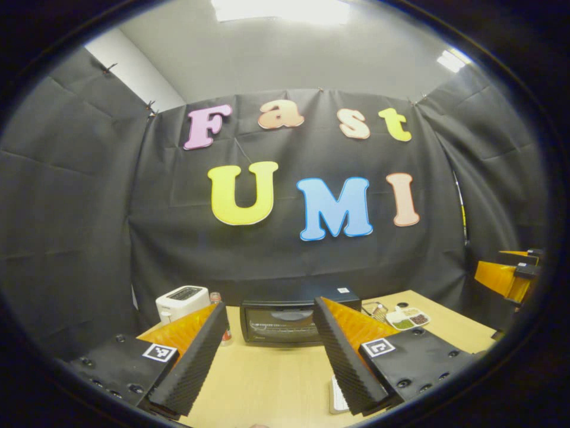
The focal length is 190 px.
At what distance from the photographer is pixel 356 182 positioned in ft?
3.027

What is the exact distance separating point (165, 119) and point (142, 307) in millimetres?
1468

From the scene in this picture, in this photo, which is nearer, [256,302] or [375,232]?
[256,302]

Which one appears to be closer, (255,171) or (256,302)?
(256,302)

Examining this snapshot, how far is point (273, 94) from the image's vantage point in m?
1.049

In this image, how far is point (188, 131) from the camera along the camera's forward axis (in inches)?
39.04

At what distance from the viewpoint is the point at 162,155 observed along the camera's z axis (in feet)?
3.109

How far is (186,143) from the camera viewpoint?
982 millimetres

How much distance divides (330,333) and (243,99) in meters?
1.386

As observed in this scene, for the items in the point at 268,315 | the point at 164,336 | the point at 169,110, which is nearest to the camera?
the point at 164,336

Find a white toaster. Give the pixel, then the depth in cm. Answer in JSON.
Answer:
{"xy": [181, 302], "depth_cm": 52.9}

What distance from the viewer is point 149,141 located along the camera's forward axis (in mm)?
930

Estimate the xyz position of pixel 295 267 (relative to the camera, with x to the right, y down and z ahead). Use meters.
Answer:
(0.053, 0.286, 0.861)

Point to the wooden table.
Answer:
(263, 380)

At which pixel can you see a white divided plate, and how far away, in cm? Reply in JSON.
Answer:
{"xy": [406, 318], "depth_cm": 51.9}

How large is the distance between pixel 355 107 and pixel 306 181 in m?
0.720

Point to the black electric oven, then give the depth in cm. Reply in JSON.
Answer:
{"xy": [277, 321], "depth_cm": 49.0}

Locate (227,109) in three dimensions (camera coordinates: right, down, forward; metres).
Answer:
(-0.356, -0.788, 1.030)

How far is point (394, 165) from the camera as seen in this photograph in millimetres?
945

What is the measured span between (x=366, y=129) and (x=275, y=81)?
6.165 ft

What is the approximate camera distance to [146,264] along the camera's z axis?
82.5cm
